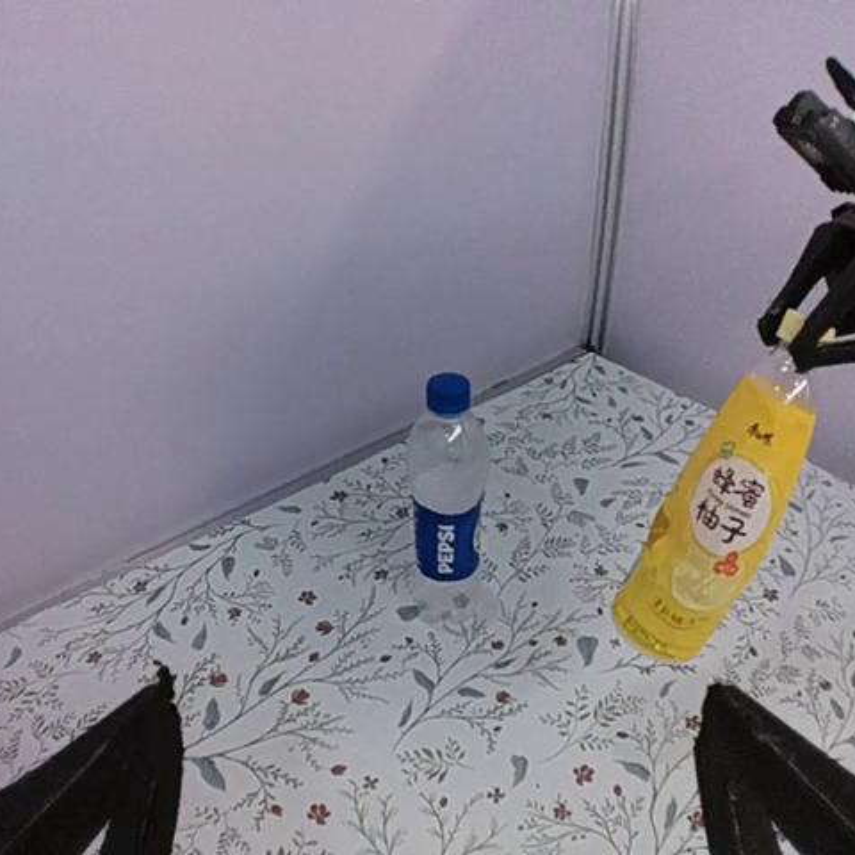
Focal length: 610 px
<question>Which direction, right or left as seen in the image, should the cap @ (449, 390) be nudged to get it farther from the yellow bottle @ (715, 526)? Return JSON.</question>
<answer>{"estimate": "left"}</answer>
<question>Sweeping a vertical line from the image's left edge toward its right, would it reach the cap @ (449, 390) before the yellow bottle @ (715, 526)? Return JSON.</question>
<answer>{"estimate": "yes"}</answer>
